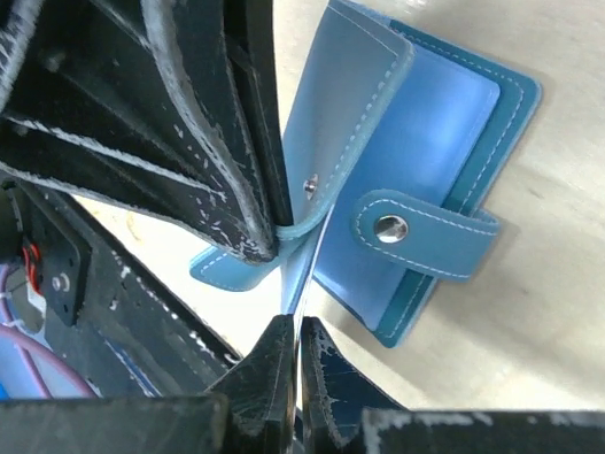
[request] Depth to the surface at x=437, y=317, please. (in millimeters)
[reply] 179
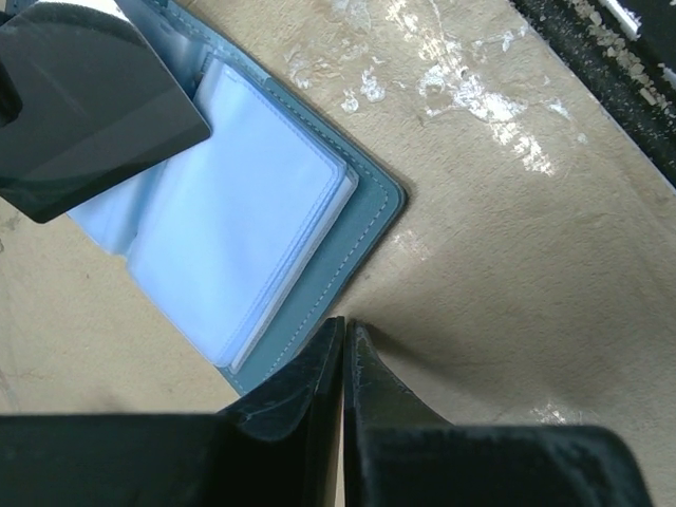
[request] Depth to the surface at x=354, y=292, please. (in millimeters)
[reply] 149
